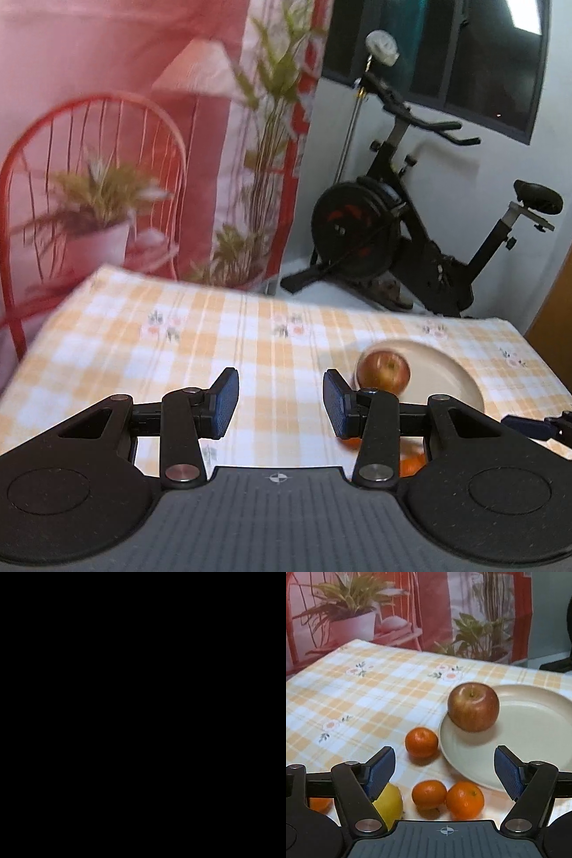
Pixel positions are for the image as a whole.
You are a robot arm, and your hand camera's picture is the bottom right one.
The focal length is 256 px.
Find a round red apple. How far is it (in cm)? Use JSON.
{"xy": [473, 706], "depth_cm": 30.2}
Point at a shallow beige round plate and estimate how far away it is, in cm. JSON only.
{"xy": [545, 725], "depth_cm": 32.8}
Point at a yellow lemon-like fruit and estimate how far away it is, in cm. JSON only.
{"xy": [389, 804], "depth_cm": 21.1}
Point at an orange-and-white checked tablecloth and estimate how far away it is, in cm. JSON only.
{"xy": [353, 698], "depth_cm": 43.6}
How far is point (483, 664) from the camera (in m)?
0.51
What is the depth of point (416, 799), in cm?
23.3
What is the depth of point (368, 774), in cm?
9.4
